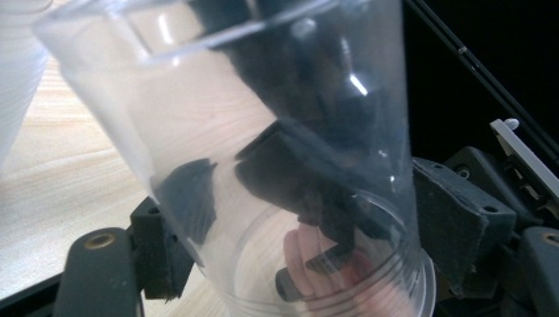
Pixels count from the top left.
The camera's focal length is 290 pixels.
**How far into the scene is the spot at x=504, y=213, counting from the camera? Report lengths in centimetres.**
6.9cm

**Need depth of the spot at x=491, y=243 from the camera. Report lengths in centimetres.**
7.0cm

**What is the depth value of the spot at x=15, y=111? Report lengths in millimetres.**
120mm

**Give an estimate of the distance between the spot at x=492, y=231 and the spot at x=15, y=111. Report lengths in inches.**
6.9in

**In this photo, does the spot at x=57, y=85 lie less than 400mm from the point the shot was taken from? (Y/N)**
Y

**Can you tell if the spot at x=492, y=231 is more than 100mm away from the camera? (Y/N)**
N

